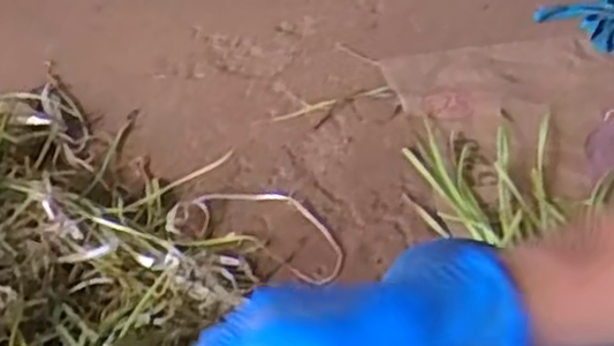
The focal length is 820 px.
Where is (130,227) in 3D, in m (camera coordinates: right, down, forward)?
(-0.237, 0.074, 1.081)

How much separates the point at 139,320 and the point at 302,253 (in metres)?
0.243

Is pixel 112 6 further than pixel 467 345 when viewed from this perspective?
Yes

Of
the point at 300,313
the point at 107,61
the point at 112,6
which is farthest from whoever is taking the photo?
the point at 112,6

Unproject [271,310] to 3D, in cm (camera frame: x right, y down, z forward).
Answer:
(-1.6, 6.0, 35.7)

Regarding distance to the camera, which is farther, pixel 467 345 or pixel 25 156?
pixel 25 156

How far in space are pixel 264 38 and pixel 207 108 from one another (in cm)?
21.7

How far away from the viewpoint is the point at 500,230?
1.065 m

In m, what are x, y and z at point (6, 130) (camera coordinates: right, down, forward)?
(-0.458, -0.064, 1.204)

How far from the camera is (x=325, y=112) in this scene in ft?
4.267

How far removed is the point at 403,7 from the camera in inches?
60.58

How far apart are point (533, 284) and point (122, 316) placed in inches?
26.13

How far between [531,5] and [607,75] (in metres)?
0.257

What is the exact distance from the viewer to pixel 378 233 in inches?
44.00

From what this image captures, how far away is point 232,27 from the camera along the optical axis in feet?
5.114

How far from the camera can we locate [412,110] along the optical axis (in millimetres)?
1294

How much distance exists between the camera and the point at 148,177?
119.0cm

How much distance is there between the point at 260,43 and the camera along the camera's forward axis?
4.763 ft

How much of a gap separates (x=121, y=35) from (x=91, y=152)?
0.328 meters

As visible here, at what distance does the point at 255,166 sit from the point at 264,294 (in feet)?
2.776

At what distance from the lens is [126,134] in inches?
50.18

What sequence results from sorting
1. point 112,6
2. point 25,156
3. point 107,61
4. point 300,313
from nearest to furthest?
point 300,313 → point 25,156 → point 107,61 → point 112,6
